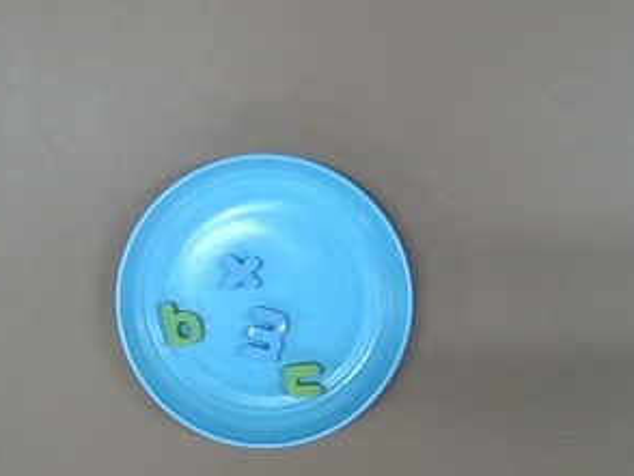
Input: What's the z-distance of the surface at (529, 67) from the camera?
Output: Maybe 22.9 inches.
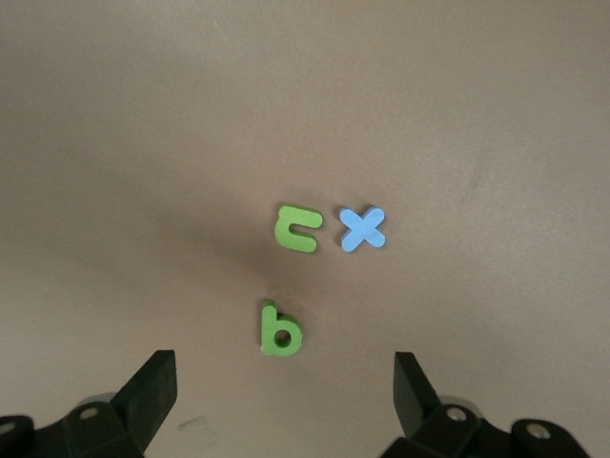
Input: What's the z-distance of the surface at (267, 16) from the camera?
Output: Maybe 7.3 inches.
